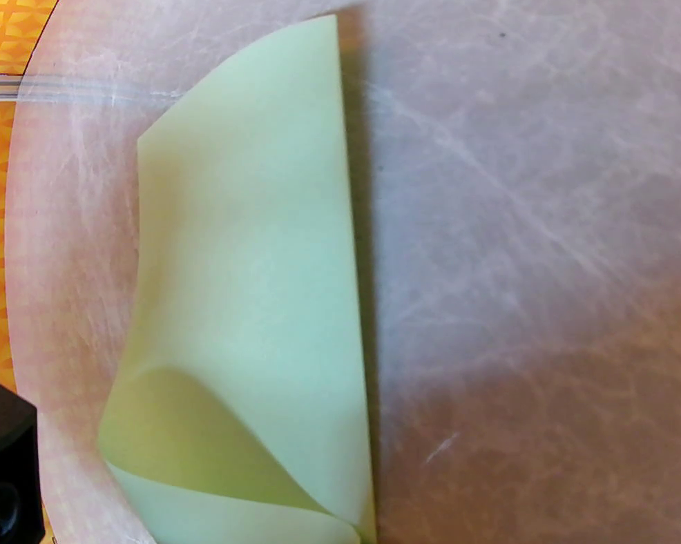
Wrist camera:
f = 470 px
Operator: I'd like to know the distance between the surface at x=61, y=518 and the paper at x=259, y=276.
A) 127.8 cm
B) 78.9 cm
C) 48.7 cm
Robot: C) 48.7 cm
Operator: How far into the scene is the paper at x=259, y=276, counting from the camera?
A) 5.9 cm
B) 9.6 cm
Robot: B) 9.6 cm
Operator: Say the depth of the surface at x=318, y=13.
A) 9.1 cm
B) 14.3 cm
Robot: A) 9.1 cm
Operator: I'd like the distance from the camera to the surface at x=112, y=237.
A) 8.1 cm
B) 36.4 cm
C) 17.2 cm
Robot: C) 17.2 cm
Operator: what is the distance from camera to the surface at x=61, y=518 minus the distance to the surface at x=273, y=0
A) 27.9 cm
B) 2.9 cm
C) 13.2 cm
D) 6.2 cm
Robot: A) 27.9 cm
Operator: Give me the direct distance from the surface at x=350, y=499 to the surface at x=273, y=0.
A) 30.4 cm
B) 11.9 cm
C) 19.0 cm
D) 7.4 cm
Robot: B) 11.9 cm
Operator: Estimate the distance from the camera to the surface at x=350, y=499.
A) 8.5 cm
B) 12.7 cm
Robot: A) 8.5 cm
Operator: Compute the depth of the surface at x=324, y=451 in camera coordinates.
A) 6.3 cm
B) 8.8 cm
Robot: B) 8.8 cm
